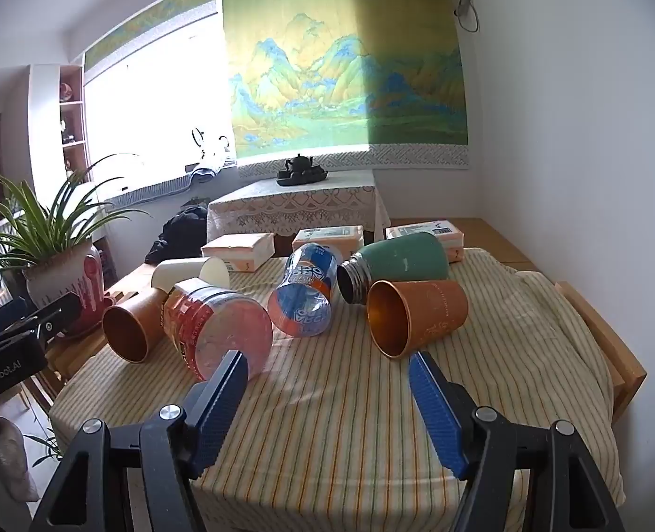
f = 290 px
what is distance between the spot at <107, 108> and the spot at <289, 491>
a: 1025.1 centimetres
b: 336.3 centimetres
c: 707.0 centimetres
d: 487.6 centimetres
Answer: b
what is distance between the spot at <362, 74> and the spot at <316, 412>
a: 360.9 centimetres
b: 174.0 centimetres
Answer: b
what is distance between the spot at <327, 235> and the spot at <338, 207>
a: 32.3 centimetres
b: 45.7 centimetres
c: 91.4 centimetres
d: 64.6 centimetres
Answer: d
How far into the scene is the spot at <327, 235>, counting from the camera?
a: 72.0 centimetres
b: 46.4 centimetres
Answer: b
